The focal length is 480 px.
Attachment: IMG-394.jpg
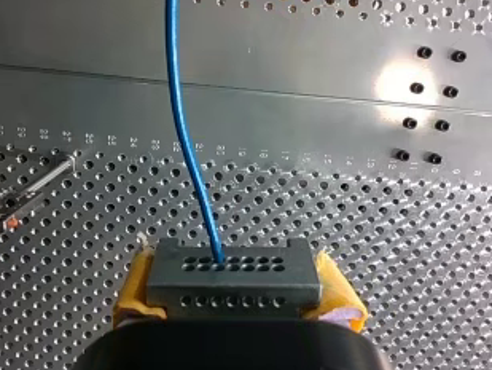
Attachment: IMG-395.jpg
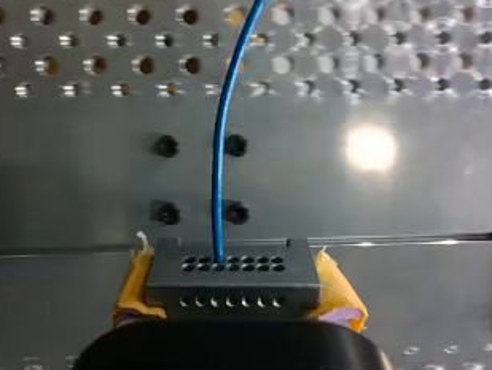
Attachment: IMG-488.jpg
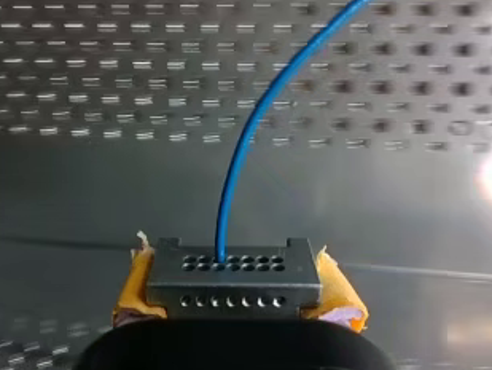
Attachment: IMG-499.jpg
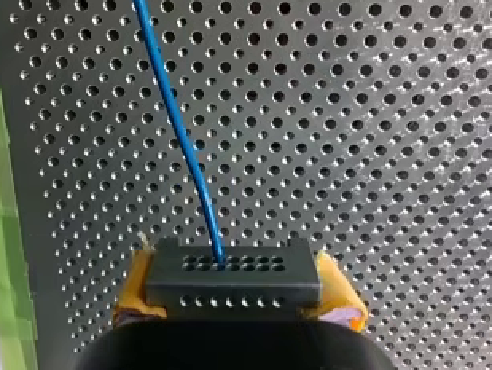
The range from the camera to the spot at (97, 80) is 14 inches.
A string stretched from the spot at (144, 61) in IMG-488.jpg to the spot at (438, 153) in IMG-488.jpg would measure 7 inches.
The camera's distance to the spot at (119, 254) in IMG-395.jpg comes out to 8 inches.
